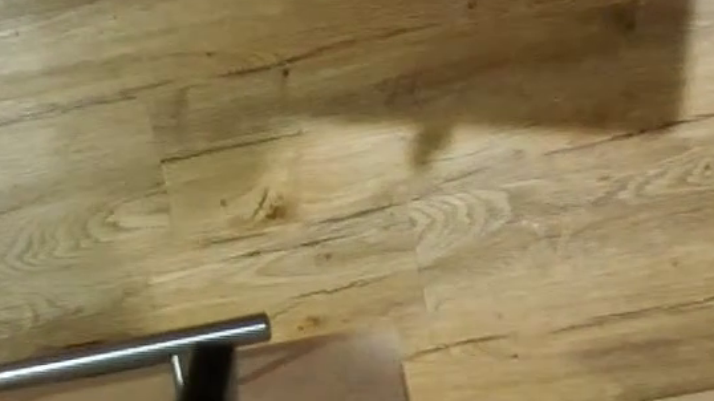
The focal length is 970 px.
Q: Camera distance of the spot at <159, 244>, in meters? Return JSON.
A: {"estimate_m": 1.150}
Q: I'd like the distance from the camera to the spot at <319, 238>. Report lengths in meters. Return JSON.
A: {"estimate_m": 1.153}
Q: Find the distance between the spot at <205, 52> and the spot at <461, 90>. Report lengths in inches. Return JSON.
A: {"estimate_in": 11.7}
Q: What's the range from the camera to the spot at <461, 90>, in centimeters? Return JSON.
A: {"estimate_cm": 113.6}
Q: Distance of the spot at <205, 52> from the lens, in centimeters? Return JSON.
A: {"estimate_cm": 112.6}
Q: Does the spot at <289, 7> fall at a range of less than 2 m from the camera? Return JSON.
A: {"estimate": true}
